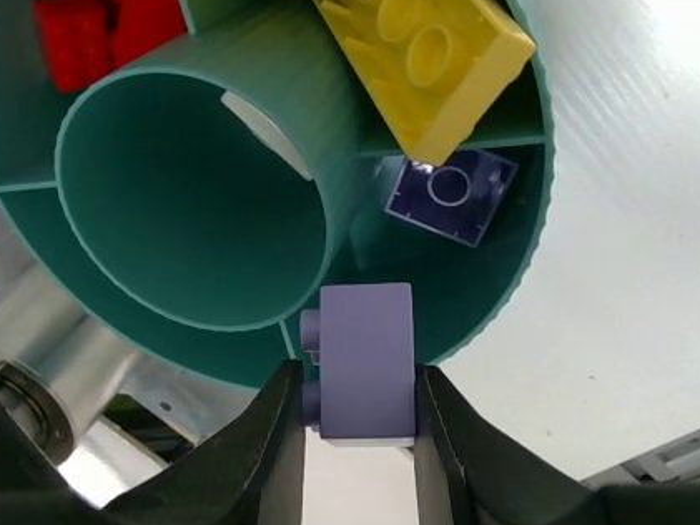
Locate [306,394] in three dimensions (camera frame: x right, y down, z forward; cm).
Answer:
(-0.9, 2.7, 13.2)

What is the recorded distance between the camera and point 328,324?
0.13 meters

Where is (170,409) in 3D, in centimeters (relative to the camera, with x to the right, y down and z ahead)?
(-8.5, 7.0, 31.1)

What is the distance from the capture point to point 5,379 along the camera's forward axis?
0.23 metres

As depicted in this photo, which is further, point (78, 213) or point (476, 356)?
point (476, 356)

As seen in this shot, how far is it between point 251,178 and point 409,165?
48 mm

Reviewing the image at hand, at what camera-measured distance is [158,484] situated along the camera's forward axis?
82 millimetres

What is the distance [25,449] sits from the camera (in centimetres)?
21.8

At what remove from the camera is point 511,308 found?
273mm

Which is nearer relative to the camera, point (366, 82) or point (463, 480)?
point (463, 480)

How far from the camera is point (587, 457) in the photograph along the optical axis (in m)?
0.31

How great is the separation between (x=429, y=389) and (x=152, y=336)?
111mm

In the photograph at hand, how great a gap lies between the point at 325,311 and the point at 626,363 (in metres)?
0.19

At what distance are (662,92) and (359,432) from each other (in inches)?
6.38

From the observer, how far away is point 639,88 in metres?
0.22

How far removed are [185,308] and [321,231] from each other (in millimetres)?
38

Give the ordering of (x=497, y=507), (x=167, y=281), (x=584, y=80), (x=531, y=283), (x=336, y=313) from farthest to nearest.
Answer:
(x=531, y=283)
(x=584, y=80)
(x=167, y=281)
(x=336, y=313)
(x=497, y=507)

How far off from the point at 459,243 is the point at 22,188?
5.06 inches

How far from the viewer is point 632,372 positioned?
277 millimetres

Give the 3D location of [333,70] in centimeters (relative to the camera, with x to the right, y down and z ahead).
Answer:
(-0.4, -4.4, 15.0)

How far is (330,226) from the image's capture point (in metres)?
0.13

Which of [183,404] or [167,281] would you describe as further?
[183,404]

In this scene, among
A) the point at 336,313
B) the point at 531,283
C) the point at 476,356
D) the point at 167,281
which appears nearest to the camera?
the point at 336,313
